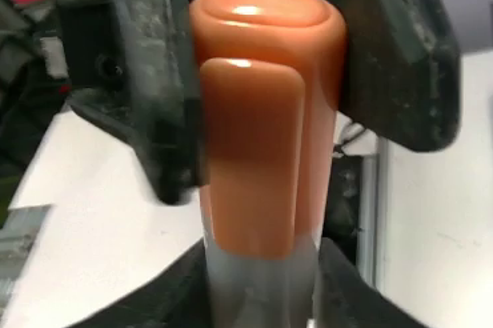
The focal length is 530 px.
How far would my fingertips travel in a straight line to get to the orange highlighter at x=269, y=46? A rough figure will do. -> 0.09 meters
